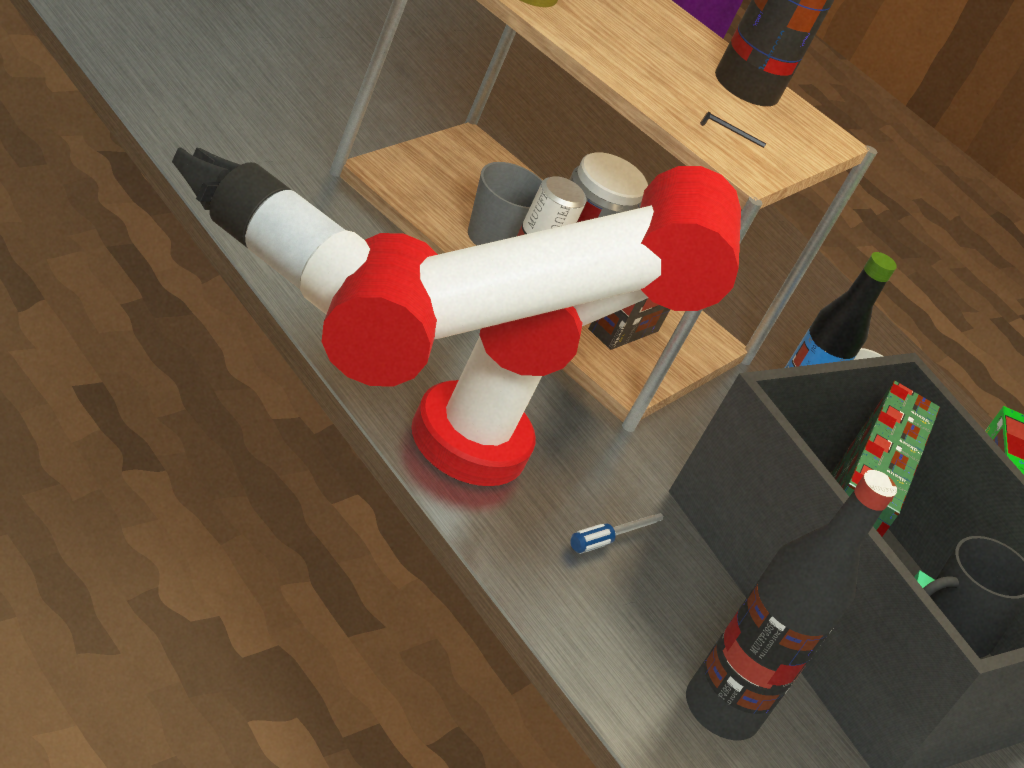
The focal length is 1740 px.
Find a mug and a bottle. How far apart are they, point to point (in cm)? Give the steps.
Mug: at (975, 601), depth ~ 161.3 cm
Bottle: at (786, 618), depth ~ 148.4 cm
Gap in the image plane ~ 19.6 cm
Depth gap = 161.3 - 148.4 = 12.9 cm
Total distance = sqrt(gap in the image plane**2 + depth gap**2) = sqrt(19.6**2 + 12.9**2) = 23.5 cm
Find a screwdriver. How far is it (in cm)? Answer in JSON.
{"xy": [606, 533], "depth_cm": 169.6}
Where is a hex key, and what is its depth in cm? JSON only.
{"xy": [731, 128], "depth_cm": 177.5}
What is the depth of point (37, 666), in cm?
210.6
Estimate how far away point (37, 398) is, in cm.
244.1
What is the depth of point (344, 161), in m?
2.009
